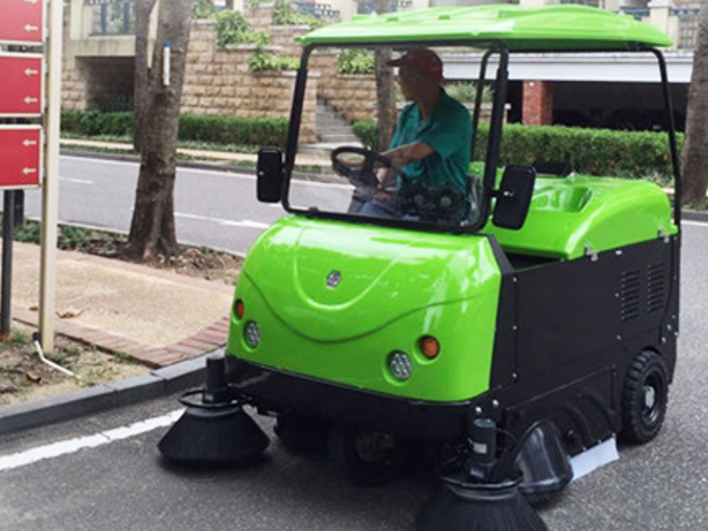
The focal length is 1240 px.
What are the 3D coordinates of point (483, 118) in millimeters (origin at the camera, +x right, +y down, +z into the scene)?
(583, -660, 5570)

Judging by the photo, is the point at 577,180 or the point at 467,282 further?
the point at 577,180

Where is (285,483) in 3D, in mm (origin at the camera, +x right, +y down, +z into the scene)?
(-309, 990, 5631)

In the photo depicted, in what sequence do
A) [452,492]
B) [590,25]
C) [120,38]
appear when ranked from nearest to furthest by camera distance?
1. [452,492]
2. [590,25]
3. [120,38]

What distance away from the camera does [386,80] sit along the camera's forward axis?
26.6 feet

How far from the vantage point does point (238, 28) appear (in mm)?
33203

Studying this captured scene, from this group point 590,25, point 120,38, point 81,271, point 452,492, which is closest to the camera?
point 452,492

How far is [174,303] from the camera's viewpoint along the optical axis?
9.26 meters

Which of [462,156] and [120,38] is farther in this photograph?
[120,38]

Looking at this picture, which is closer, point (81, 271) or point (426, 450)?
point (426, 450)

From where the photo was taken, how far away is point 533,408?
210 inches

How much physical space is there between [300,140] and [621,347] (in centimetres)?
190

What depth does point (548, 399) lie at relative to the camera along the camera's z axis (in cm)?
545

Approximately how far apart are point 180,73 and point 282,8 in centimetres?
2328

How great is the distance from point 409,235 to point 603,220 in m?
1.04

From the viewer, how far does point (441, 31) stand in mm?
5256

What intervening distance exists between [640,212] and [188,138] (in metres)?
26.6

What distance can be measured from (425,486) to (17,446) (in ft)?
6.74

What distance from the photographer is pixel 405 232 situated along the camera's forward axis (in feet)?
17.4

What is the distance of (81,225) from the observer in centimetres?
1407

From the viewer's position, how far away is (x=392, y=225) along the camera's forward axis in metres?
5.42

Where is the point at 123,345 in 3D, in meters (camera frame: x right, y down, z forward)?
(-1.45, 0.51, 7.82)

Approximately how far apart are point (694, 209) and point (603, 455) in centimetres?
1241
